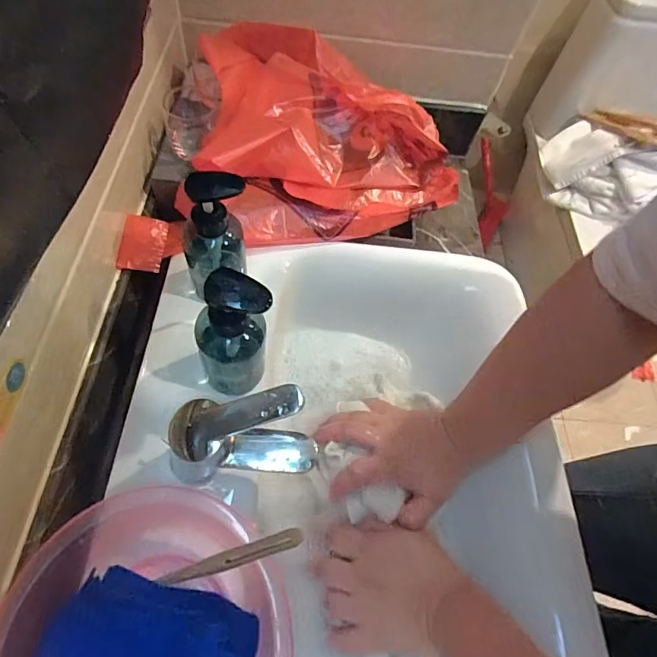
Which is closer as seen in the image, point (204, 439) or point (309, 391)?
point (204, 439)

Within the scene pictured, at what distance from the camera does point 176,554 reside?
16.35 inches

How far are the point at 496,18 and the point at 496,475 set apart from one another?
2.061 ft

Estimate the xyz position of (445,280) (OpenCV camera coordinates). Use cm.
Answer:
(14.9, -6.7, 58.6)

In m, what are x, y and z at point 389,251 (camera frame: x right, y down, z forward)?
(0.080, -0.107, 0.591)

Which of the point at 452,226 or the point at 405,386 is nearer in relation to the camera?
the point at 405,386

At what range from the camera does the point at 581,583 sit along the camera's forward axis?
17.83 inches

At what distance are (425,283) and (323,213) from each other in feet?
0.528

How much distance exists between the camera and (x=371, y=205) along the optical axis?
0.554 metres

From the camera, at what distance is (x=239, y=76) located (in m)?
0.547

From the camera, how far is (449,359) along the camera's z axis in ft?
1.907

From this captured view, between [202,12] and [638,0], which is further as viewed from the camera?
[638,0]

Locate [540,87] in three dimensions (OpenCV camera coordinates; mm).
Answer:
(639, -735, 1306)

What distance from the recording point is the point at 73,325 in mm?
428

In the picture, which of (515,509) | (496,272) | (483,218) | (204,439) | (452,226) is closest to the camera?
(204,439)

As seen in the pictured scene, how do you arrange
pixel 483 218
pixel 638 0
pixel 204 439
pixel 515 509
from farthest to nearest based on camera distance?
1. pixel 483 218
2. pixel 638 0
3. pixel 515 509
4. pixel 204 439

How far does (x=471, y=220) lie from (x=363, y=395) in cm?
42.4

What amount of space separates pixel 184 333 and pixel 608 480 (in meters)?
0.556

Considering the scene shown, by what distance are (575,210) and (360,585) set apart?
1.056 metres

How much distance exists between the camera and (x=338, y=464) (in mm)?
500

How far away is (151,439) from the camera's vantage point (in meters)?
0.447

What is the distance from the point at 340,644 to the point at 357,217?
43.8 centimetres

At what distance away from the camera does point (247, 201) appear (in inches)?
20.87
